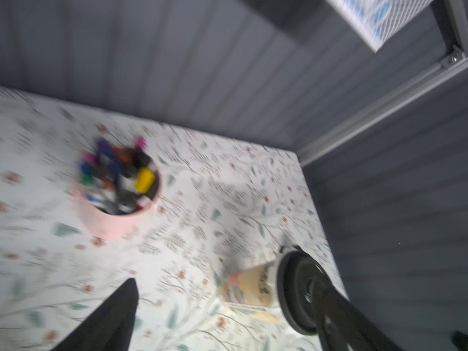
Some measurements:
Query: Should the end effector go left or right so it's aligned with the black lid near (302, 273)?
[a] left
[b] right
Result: b
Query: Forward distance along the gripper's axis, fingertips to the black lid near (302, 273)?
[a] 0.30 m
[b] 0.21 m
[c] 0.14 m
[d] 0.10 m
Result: d
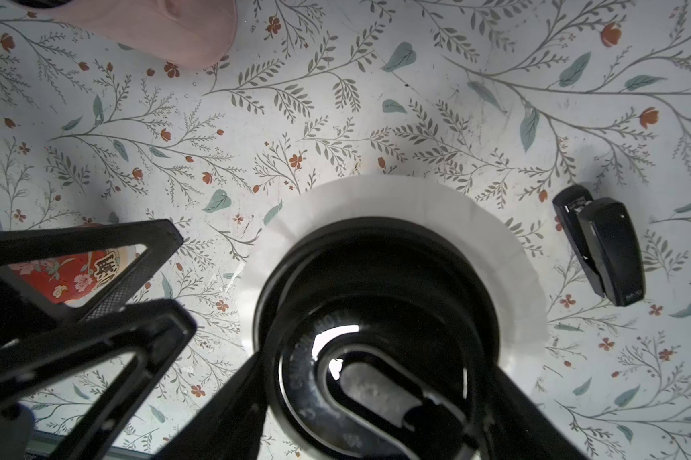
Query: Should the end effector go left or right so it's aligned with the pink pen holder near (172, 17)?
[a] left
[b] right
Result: a
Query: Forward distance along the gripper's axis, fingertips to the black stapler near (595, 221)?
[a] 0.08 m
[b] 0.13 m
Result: b
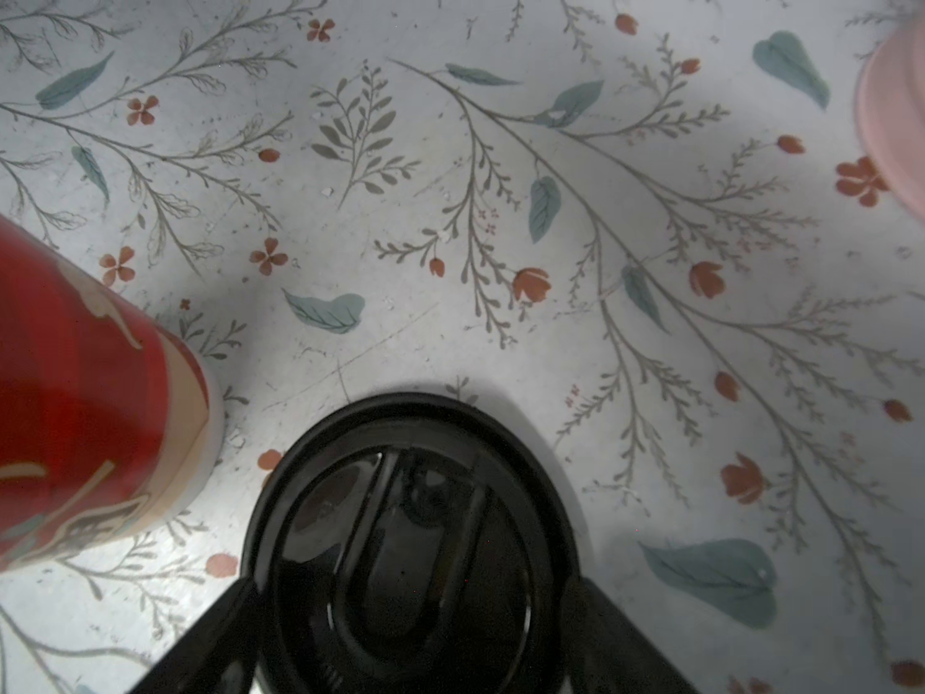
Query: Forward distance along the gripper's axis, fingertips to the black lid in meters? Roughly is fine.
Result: 0.02 m.
